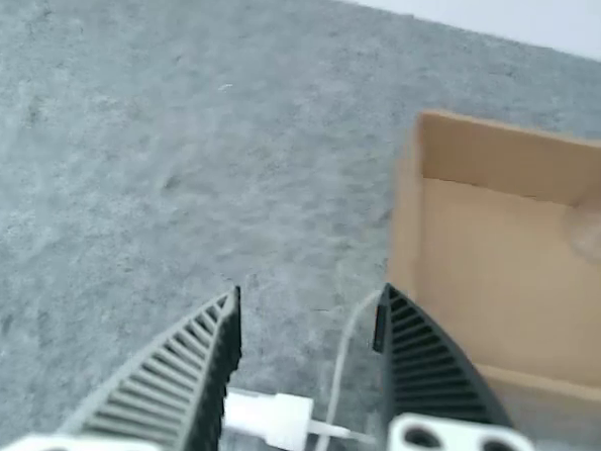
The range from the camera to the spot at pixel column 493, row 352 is 28.8 cm.
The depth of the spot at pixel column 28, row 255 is 28.9 cm.
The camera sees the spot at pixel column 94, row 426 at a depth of 8.2 cm.
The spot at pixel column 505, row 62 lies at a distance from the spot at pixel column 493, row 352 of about 28.6 cm.
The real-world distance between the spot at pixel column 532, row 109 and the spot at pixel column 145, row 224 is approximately 33.9 cm.
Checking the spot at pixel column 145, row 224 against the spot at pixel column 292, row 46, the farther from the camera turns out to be the spot at pixel column 292, row 46.
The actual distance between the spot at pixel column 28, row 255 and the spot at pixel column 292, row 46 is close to 27.7 cm.
